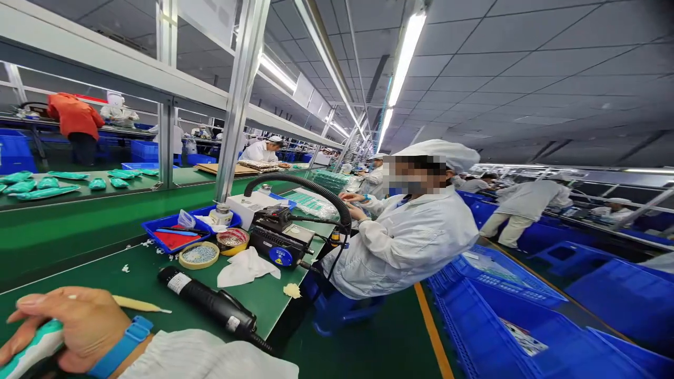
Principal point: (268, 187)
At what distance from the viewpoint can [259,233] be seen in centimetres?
43.2

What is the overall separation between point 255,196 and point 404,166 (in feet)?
3.36

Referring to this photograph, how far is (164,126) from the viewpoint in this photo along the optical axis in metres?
0.61

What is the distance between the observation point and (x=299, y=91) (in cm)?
128.1

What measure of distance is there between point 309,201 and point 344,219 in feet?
1.35

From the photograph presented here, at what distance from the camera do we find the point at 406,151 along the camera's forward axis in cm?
58.8

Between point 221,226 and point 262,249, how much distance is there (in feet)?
0.45

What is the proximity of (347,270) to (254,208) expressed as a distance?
632 mm

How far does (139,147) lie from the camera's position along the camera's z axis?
2.88 metres

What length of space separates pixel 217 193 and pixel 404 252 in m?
0.69

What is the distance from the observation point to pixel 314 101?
5.121 feet

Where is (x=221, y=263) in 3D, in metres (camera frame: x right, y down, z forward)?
(-0.110, 0.235, 0.386)

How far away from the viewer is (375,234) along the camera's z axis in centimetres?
66.5

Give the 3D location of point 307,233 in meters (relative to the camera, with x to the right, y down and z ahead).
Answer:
(0.099, 0.157, 0.428)

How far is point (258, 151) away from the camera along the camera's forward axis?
74.56 inches

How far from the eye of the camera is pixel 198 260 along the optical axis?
1.224ft

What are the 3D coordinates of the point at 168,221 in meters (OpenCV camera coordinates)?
(-0.262, 0.116, 0.433)
